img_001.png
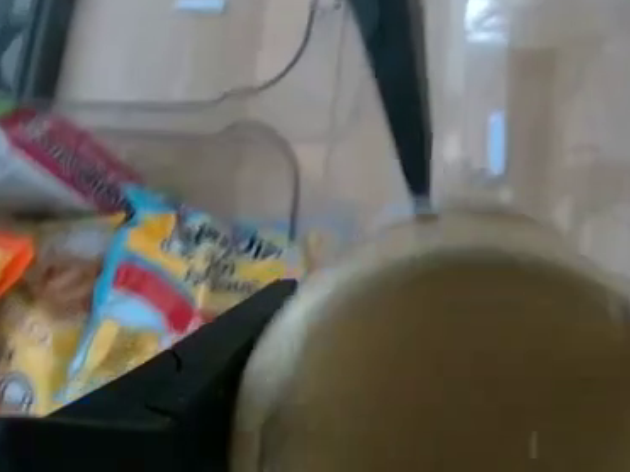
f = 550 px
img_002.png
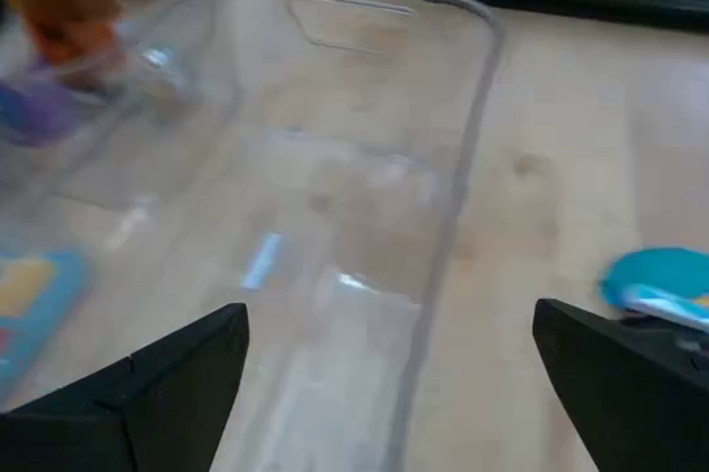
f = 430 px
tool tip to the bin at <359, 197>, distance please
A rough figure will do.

The distance separating the bin at <359, 197> from the fingertips is 18 centimeters.

